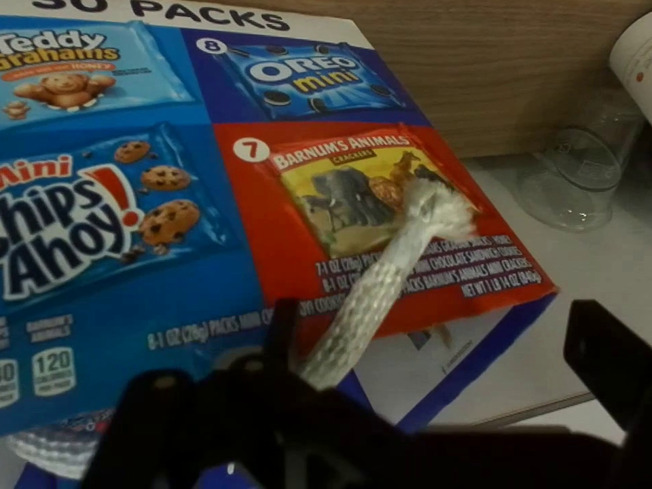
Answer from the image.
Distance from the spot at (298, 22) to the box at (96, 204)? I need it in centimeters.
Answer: about 19.2 centimeters
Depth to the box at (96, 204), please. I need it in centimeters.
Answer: about 16.4 centimeters
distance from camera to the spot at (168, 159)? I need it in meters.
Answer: about 0.184 meters
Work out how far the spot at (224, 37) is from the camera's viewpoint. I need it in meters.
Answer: about 0.260 meters
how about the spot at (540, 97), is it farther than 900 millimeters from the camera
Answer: nope
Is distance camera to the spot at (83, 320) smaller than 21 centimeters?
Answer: yep
